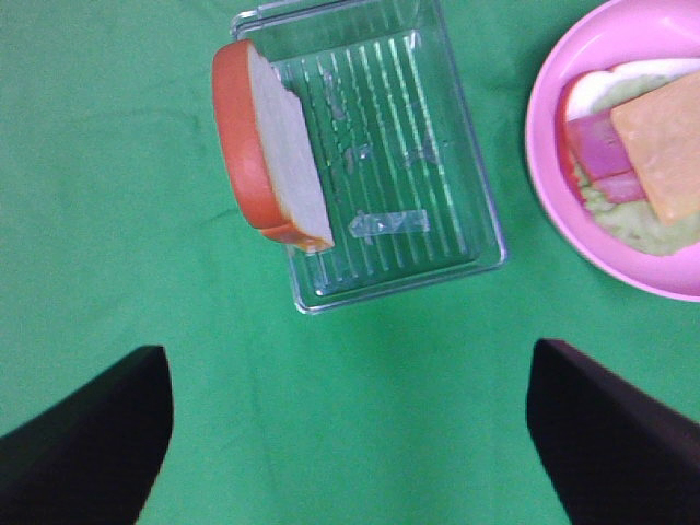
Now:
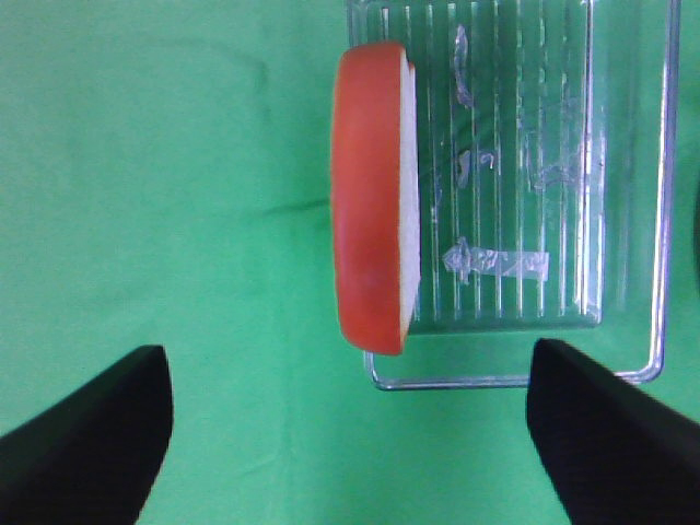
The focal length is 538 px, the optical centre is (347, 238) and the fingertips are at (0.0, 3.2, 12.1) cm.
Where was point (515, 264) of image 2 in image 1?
[402, 221]
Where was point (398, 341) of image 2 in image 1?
[281, 216]
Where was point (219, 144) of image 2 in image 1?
[171, 176]
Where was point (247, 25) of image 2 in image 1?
[181, 94]
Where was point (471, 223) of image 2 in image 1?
[364, 199]
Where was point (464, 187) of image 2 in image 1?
[352, 174]
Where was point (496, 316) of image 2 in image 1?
[398, 267]
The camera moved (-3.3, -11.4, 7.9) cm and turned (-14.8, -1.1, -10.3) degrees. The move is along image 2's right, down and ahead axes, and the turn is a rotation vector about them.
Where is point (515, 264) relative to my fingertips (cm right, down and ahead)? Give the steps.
In image 1: (402, 221)
Lens distortion: small
Corrected for the turn = (402, 221) rotated by (14.8, 1.1, 10.3) degrees = (430, 90)
Shift in y = 90 - 264 = -174 px
Pixels from centre = 90 - 238 = -148 px
Depth = (focal length × move down - pixels from centre × move ahead) / shift = (538 × (-11.4) - (-148) × 7.9) / (-174) = (-6133.2 - (-1169.2)) / (-174) = -4964 / (-174) = 28.5 cm
Right of the camera = (x - centre x) × depth / focal length = (515 - 347) × 28.5 / 538 = 8.9 cm
Down from the camera = (y - centre y) × depth / focal length = (264 - 238) × 28.5 / 538 = 1.4 cm
From the fingertips = (right, down, depth) - fingertips = (8.9, 1.4, 28.5) - (0.0, 3.2, 12.1) = (8.9, -1.8, 16.4) cm
Between the fingers? no
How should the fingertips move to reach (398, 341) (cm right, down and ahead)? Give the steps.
In image 1: (281, 216)
Lens distortion: small
Corrected for the turn = (281, 216) rotated by (14.8, 1.1, 10.3) degrees = (307, 62)
Shift in y = 62 - 341 = -279 px
Pixels from centre = 62 - 238 = -176 px
Depth = (focal length × move down - pixels from centre × move ahead) / shift = (538 × (-11.4) - (-176) × 7.9) / (-279) = (-6133.2 - (-1390.4)) / (-279) = -4742.8 / (-279) = 17.0 cm
Right of the camera = (x - centre x) × depth / focal length = (398 - 347) × 17.0 / 538 = 1.6 cm
Down from the camera = (y - centre y) × depth / focal length = (341 - 238) × 17.0 / 538 = 3.3 cm
From the fingertips = (right, down, depth) - fingertips = (1.6, 3.3, 17.0) - (0.0, 3.2, 12.1) = (1.6, 0.1, 4.9) cm
Between the fingers? no
